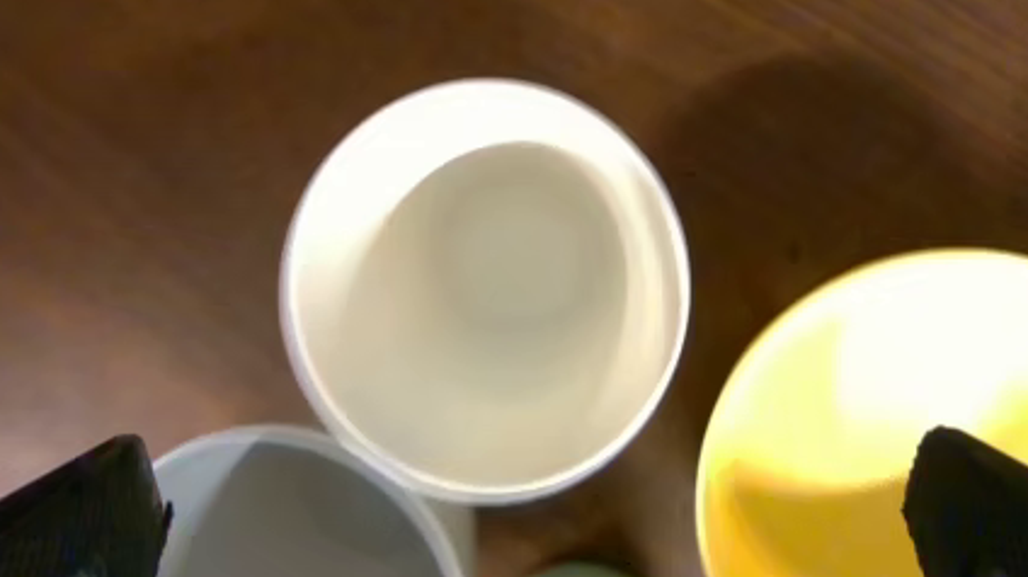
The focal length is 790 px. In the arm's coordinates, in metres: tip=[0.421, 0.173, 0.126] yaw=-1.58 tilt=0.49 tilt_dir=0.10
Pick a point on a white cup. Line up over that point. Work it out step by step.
White cup: at (483, 255)
Where the gripper would land: (566, 329)
Gap right in the image ≈ -0.024 m
Gap up in the image ≈ 0.022 m
Image right, in the arm's axes = (cos(yaw), sin(yaw)) = (cos(-1.58), sin(-1.58)) = (-0.009, -1.000)
Image up, in the arm's axes = (-sin(yaw), cos(yaw)) = (1.000, -0.009)
Move = gap right · image right + gap up · image up = -0.024 · (-0.009, -1.000) + 0.022 · (1.000, -0.009) = (0.022, 0.024) m
Target = tip + move = (0.421, 0.173) + (0.022, 0.024) = (0.443, 0.197) m
Length of the move = √(0.022² + 0.024²) = 0.033 m
Lined up before the move (within 0.02 m)? 0.033 ≥ 0.02, so no
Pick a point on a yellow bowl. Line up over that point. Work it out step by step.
Yellow bowl: at (968, 340)
Where the gripper would land: (566, 329)
Gap right in the image ≈ 0.111 m
Gap up in the image ≈ -0.001 m
Image right, in the arm's axes = (cos(yaw), sin(yaw)) = (cos(-1.58), sin(-1.58)) = (-0.009, -1.000)
Image up, in the arm's axes = (-sin(yaw), cos(yaw)) = (1.000, -0.009)
Move = gap right · image right + gap up · image up = 0.111 · (-0.009, -1.000) + (-0.001) · (1.000, -0.009) = (-0.002, -0.111) m
Target = tip + move = (0.421, 0.173) + (-0.002, -0.111) = (0.419, 0.062) m
Length of the move = √((-0.002)² + (-0.111)²) = 0.111 m
Lined up before the move (within 0.02 m)? 0.111 ≥ 0.02, so no
